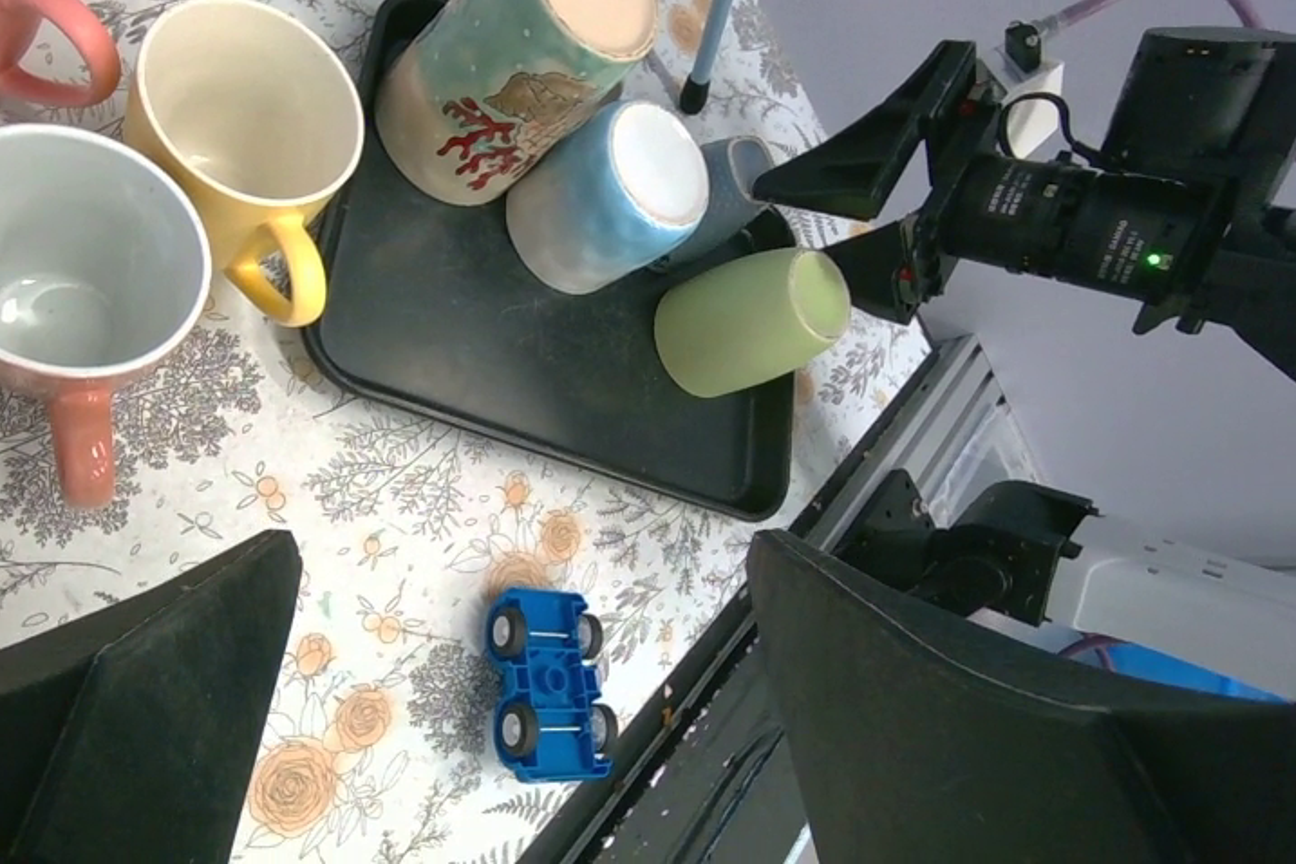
**From the camera's view, the yellow mug at (244, 118) is on which side of the green mug at (756, 317): left or right?**
Left

**If the yellow mug at (244, 118) were shoved sideways into the green mug at (756, 317), which side of the yellow mug at (244, 118) would take the hit, left or right, as the camera sees it?**
Right

